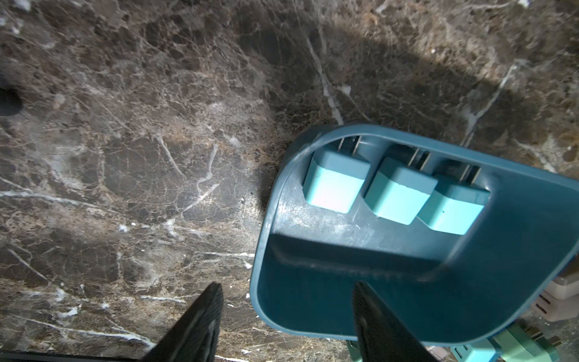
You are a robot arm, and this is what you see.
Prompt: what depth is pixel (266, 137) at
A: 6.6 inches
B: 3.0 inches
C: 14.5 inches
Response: A

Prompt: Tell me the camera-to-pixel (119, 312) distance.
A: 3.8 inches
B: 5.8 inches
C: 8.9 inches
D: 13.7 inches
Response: C

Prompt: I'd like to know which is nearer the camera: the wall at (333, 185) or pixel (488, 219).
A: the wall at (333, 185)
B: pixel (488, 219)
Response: A

